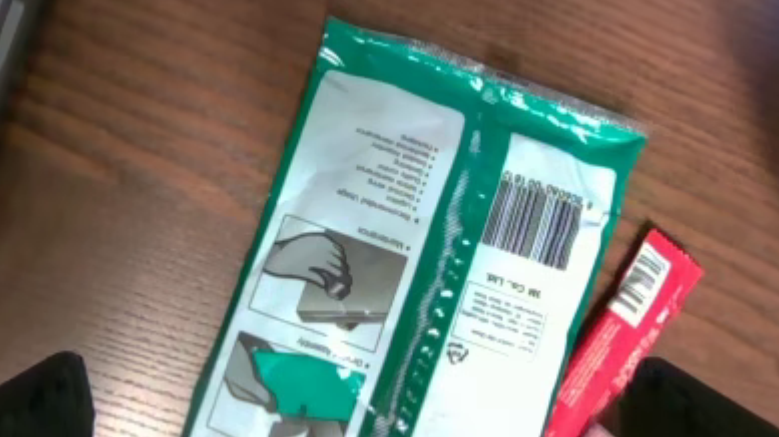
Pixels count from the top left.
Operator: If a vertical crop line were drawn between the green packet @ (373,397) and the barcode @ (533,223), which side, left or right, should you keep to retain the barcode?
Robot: right
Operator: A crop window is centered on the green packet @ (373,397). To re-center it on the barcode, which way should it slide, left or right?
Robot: right
